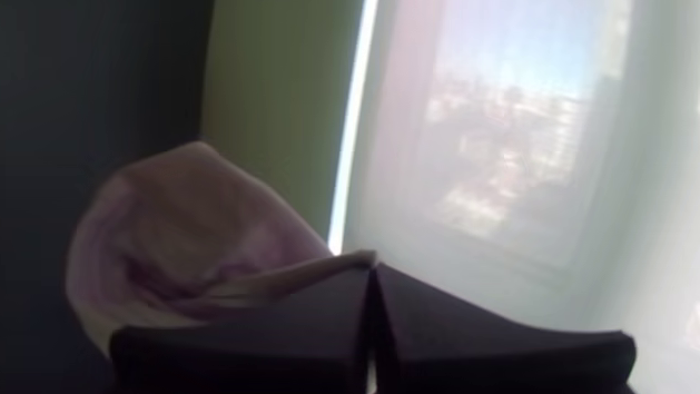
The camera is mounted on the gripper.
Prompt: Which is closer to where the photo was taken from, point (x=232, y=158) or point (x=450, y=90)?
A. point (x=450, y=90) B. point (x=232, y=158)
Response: A

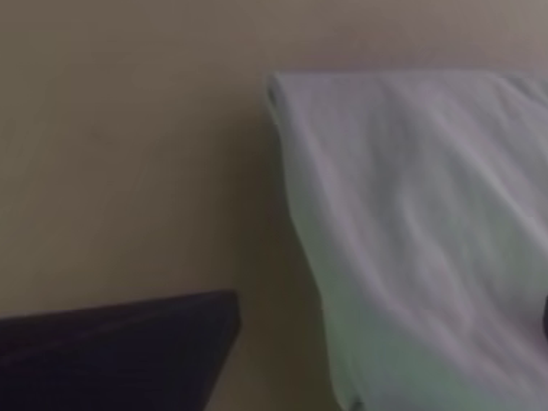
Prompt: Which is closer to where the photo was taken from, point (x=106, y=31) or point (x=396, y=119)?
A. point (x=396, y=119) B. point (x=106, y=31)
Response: A

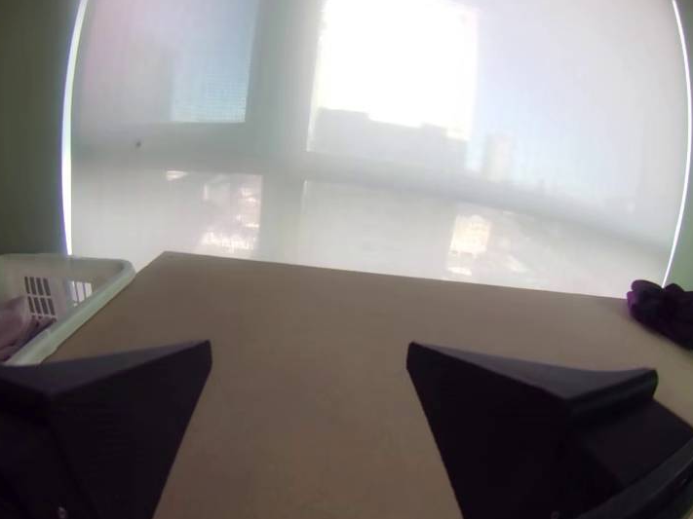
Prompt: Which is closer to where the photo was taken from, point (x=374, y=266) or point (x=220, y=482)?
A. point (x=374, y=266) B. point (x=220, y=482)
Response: B

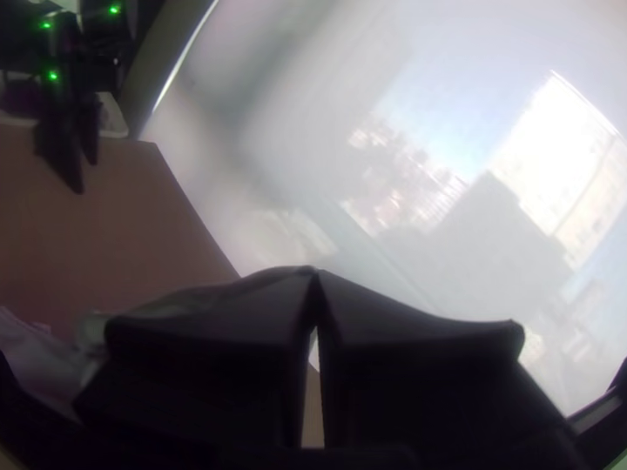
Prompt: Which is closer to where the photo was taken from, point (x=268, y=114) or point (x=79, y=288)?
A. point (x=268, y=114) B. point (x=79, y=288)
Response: B

